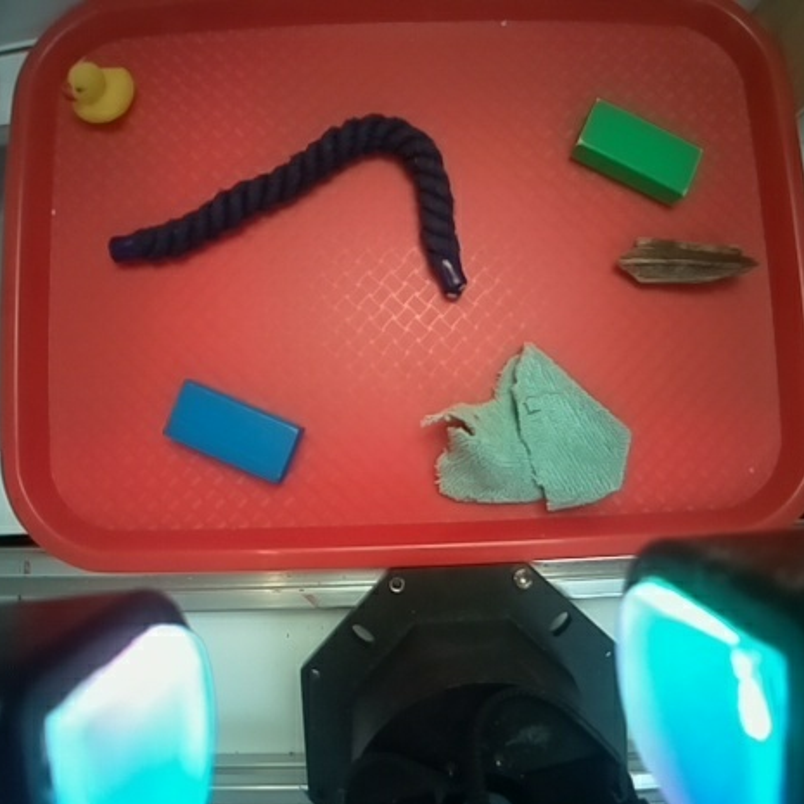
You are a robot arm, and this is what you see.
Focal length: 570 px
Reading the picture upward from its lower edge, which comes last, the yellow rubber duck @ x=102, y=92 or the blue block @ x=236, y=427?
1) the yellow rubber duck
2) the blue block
1)
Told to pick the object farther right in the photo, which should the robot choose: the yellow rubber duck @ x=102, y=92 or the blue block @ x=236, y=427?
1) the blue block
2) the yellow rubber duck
1)
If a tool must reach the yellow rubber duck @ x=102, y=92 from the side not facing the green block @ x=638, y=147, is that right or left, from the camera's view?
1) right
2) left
2)
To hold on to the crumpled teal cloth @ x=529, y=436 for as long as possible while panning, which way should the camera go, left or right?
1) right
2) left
1)
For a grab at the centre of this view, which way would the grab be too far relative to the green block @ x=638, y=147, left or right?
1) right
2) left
2)
